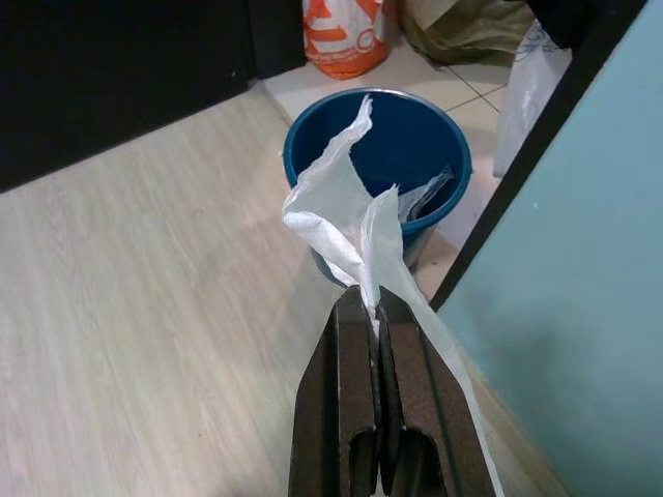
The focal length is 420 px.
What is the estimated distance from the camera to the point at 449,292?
0.66 metres

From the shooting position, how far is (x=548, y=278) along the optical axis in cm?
44.4

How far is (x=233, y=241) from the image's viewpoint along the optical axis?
896 mm

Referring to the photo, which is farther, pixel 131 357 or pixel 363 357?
pixel 131 357

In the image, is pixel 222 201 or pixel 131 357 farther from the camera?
pixel 222 201

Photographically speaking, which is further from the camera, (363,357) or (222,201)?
(222,201)

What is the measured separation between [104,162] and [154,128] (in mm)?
144

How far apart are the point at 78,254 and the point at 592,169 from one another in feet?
3.01

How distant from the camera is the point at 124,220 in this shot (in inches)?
36.16

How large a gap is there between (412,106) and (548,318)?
0.41m

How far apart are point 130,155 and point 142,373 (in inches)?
20.91

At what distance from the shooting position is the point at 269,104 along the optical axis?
3.614 feet

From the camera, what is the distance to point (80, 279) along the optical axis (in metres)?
0.85

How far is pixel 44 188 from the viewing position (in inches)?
37.68

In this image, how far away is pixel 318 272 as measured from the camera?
33.96 inches

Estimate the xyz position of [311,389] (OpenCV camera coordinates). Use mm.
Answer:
(-4, 26, 76)

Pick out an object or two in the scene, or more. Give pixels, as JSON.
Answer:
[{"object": "white tissue", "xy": [348, 211]}]

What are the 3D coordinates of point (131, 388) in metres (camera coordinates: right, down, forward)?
(-0.355, 0.254, 0.740)
